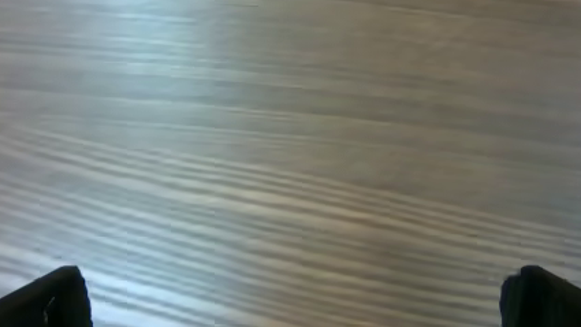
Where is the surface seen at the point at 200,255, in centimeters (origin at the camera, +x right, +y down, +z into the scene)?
(-5.5, 5.6, 27.7)

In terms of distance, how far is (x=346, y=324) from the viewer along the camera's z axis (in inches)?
10.76

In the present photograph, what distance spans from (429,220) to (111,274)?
198mm

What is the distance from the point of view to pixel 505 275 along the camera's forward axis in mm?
258

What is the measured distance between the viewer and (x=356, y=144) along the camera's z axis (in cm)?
25.7

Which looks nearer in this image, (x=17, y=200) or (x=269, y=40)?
(x=269, y=40)

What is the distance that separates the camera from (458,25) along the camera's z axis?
241mm

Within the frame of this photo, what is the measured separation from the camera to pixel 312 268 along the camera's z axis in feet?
0.887

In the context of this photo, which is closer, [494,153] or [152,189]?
[494,153]

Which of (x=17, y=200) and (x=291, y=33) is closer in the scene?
(x=291, y=33)

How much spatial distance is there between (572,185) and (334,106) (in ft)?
0.467

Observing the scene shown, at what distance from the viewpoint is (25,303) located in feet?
0.259

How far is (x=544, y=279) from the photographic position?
0.285ft

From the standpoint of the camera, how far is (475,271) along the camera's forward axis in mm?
260

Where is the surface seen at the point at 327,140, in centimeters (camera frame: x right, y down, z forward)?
(2.2, -1.4, 25.8)

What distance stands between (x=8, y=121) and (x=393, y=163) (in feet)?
0.779

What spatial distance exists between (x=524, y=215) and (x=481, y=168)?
0.119 feet

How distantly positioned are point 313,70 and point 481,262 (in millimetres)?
148

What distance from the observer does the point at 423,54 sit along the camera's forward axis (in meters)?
0.246

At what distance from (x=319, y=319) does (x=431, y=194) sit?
0.101 metres

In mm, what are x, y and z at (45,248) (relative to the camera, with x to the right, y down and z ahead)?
(-155, 53, 287)
